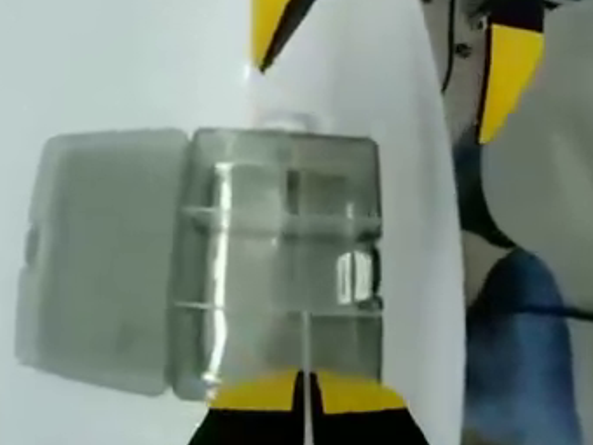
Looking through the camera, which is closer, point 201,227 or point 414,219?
point 201,227

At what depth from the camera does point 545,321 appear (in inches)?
9.09

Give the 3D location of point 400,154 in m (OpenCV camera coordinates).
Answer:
(0.081, -0.053, 0.278)

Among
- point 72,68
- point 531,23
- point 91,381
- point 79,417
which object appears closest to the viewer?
point 531,23

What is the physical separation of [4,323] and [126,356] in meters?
0.126

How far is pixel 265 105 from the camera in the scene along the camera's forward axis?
0.911 ft

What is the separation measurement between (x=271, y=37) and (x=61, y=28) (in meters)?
0.301

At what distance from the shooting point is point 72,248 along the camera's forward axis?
0.224 meters

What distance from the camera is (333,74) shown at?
29.1 centimetres

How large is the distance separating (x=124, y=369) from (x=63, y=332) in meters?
0.054

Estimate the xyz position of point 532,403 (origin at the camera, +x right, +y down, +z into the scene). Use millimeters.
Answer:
(199, 155, 238)

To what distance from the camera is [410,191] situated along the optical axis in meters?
0.272

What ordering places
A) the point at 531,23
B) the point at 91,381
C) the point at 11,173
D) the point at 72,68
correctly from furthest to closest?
the point at 72,68, the point at 11,173, the point at 91,381, the point at 531,23

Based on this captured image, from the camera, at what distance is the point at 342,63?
295mm

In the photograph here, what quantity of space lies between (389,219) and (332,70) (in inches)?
5.24

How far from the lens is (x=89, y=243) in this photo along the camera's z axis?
0.740ft

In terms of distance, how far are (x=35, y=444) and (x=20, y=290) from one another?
0.127m

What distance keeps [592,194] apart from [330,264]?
6.97 inches

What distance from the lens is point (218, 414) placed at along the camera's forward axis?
0.080m

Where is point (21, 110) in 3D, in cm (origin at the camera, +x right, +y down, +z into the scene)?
(-25.2, -10.0, 25.9)

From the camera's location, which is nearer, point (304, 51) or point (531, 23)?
point (531, 23)

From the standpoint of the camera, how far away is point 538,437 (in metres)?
0.239

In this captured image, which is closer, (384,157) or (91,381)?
(91,381)
